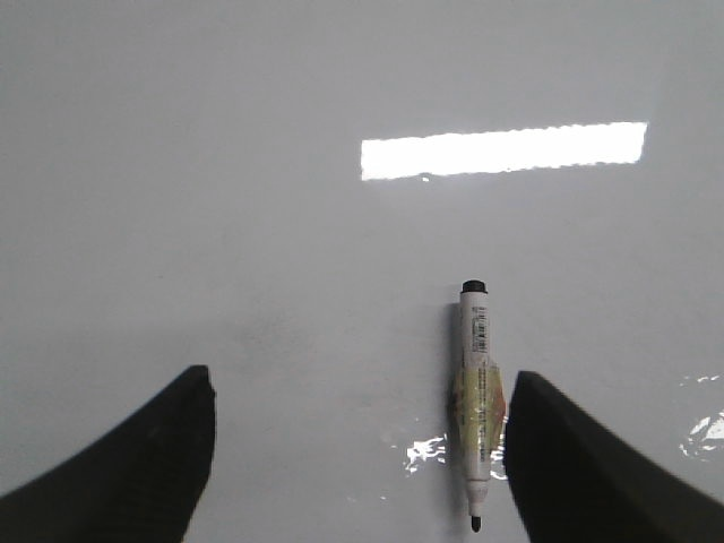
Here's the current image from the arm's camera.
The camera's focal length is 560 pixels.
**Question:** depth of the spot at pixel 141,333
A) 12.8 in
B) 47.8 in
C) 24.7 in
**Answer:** A

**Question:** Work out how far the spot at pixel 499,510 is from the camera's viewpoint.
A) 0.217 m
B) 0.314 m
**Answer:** B

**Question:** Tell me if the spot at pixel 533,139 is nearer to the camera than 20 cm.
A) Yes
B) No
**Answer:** B

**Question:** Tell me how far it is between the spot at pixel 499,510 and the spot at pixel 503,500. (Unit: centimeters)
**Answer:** 0.6 cm

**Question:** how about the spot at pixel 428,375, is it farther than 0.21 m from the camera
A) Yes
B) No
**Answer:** A

